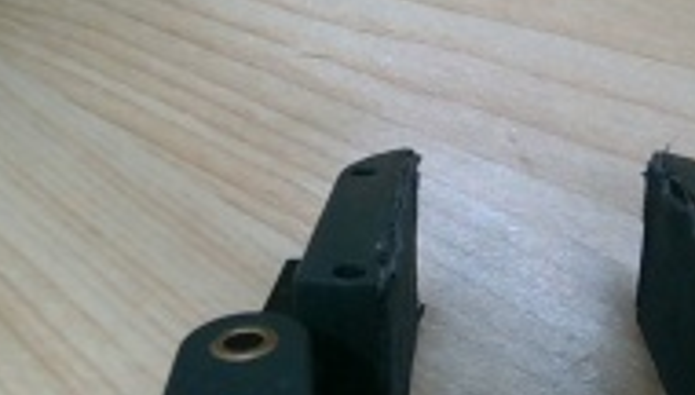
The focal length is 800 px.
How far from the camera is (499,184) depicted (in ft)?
0.391

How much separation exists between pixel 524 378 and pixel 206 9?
87 millimetres

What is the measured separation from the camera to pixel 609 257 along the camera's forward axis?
110 mm

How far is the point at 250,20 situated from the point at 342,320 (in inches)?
3.38

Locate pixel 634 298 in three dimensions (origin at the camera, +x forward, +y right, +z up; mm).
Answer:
(106, 40, -14)

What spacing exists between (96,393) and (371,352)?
0.054 m

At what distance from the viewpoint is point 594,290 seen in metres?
0.108

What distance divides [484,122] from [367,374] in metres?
0.063

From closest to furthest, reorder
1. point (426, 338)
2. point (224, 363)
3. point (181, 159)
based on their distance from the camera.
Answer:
point (224, 363) → point (426, 338) → point (181, 159)

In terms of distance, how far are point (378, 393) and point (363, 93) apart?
69mm

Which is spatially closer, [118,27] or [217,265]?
[217,265]

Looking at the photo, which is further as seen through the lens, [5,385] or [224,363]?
[5,385]

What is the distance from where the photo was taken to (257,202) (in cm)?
12.4

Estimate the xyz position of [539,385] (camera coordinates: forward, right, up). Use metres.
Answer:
(0.102, 0.025, -0.025)

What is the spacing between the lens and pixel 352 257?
2.92 inches

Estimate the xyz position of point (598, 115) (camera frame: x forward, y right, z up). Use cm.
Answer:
(12.3, 4.0, 1.3)

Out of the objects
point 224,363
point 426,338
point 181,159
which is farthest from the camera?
point 181,159

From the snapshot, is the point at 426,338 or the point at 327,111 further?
the point at 327,111

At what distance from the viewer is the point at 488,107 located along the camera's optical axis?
127mm

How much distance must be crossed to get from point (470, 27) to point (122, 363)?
7.7 cm

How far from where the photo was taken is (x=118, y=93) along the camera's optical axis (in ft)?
0.457

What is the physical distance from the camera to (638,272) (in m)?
0.108

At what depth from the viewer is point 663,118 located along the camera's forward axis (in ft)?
0.397
